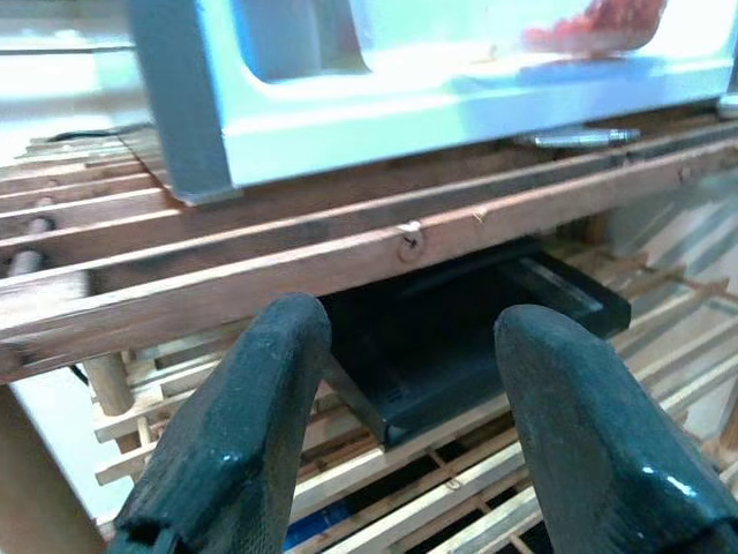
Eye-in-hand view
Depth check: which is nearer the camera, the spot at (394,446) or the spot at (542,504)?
spot at (542,504)
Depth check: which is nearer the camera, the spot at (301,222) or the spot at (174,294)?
spot at (174,294)
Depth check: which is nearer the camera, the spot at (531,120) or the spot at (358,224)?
spot at (358,224)
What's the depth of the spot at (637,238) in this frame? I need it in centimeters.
60.4
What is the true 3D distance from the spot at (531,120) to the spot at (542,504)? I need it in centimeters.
20.5
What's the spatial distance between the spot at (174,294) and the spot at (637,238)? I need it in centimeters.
62.0
